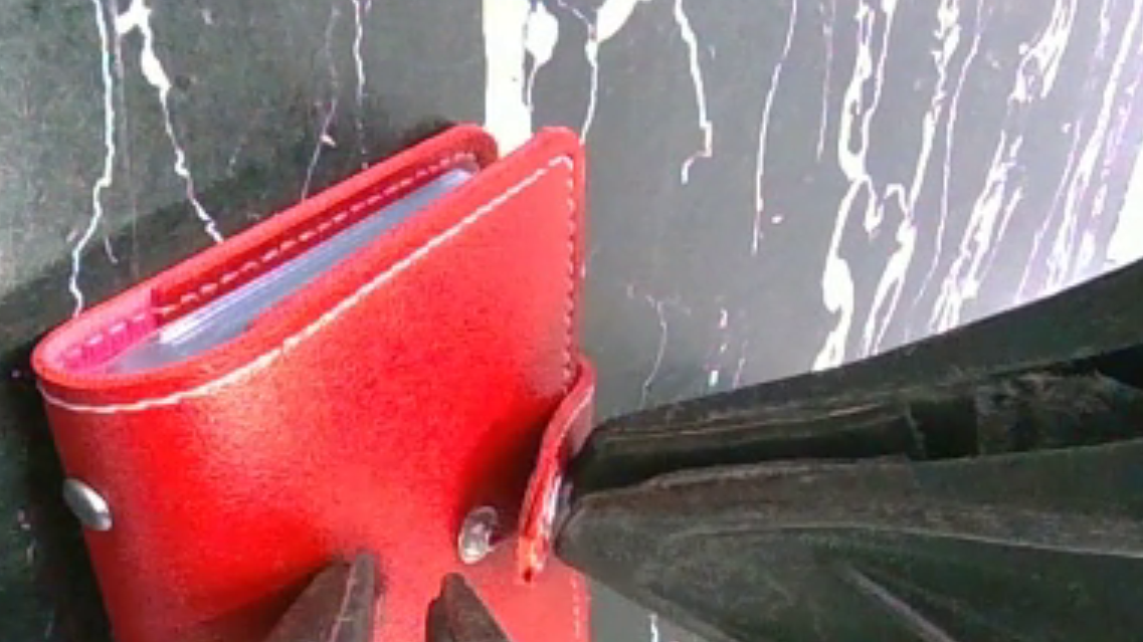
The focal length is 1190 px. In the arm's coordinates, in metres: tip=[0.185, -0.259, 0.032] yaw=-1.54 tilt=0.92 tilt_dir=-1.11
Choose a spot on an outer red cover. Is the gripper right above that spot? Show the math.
Outer red cover: pixel (384, 408)
Where the gripper would land: (377, 590)
Offset right in the picture ≈ 0.001 m
Offset up in the picture ≈ 0.026 m
Picture right, in the arm's axes = (cos(yaw), sin(yaw)) = (cos(-1.54), sin(-1.54)) = (0.031, -1.000)
Picture up, in the arm's axes = (-sin(yaw), cos(yaw)) = (1.000, 0.031)
Move = offset right · picture right + offset up · picture up = 0.001 · (0.031, -1.000) + 0.026 · (1.000, 0.031) = (0.026, 0.000) m
New position = tip + move = (0.185, -0.259) + (0.026, 0.000) = (0.211, -0.259) m
Distance to move = √(0.026² + 0.000²) = 0.026 m
Lined up (within 0.02 m)? 0.026 ≥ 0.02, so no
